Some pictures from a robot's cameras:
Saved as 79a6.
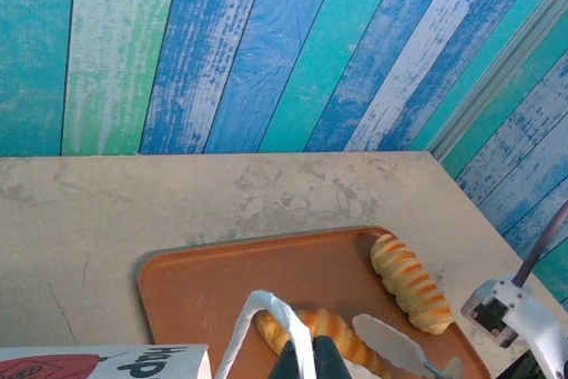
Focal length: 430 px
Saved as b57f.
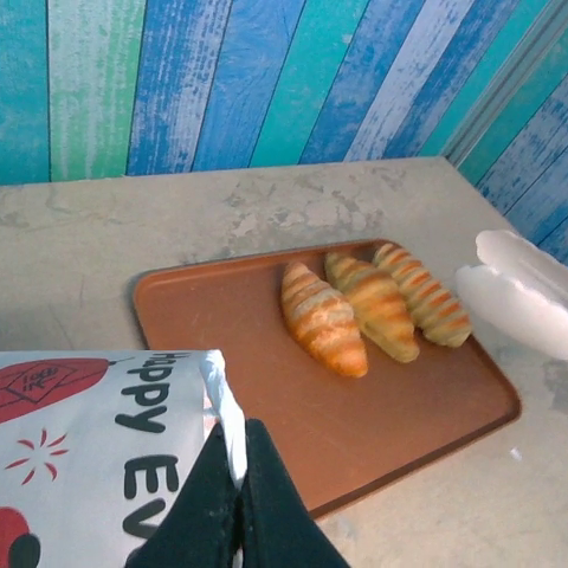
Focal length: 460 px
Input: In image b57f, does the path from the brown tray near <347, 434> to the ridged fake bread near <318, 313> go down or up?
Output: up
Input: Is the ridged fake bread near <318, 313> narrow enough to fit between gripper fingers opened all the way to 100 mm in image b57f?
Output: yep
